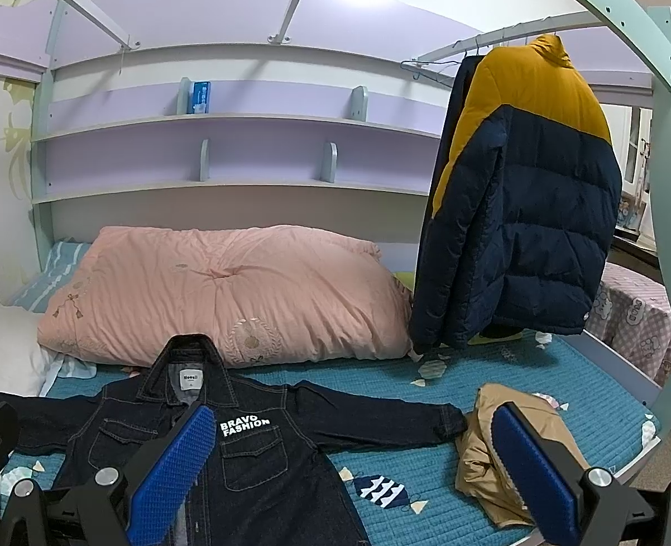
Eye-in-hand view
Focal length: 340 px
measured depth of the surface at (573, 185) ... 68.8 cm.
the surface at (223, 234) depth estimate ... 105.5 cm.
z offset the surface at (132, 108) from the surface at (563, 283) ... 26.5 cm.
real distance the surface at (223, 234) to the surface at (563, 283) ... 100.6 cm.
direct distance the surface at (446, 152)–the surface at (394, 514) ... 74.9 cm.
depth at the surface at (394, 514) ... 45.6 cm.
